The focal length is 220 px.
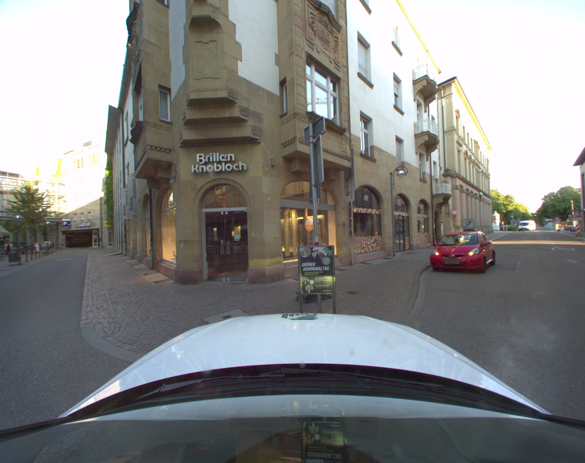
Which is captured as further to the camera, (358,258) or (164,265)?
(358,258)

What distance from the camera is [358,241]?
10.6 m

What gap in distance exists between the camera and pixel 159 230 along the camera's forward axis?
377 inches

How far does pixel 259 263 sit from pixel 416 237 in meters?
12.7

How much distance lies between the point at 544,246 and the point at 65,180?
214 ft

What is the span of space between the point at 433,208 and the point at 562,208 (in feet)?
273

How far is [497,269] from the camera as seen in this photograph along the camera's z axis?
7.97 meters

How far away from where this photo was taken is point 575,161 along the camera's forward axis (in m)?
36.4

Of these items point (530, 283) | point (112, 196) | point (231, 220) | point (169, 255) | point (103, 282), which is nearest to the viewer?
point (530, 283)

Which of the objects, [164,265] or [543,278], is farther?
[164,265]

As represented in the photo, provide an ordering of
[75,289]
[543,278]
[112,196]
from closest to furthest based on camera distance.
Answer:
[543,278] < [75,289] < [112,196]

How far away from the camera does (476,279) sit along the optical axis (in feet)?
21.3

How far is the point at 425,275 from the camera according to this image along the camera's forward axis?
7384mm

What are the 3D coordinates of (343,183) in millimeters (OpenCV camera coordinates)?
(2008, -1971, 9399)

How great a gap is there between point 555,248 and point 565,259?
6621 millimetres

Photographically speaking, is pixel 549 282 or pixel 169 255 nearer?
pixel 549 282

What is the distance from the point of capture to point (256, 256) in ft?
21.7

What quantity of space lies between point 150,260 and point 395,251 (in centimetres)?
1313

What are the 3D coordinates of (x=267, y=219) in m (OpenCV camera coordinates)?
(-0.90, -0.34, 6.71)

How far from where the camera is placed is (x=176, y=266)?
25.5ft

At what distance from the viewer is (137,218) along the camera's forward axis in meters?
15.4

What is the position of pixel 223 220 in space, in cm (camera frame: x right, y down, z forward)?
(-811, -100, 2416)

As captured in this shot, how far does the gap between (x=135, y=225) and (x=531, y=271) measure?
2072cm
